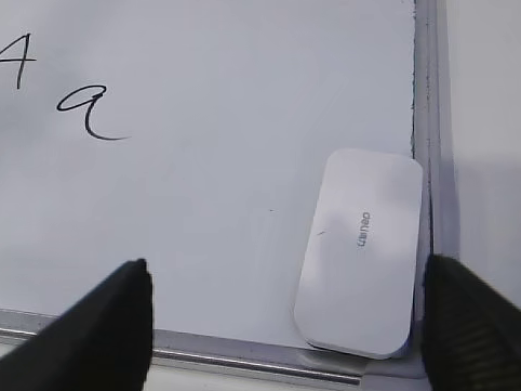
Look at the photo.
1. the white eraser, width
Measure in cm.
approx. 6.2 cm
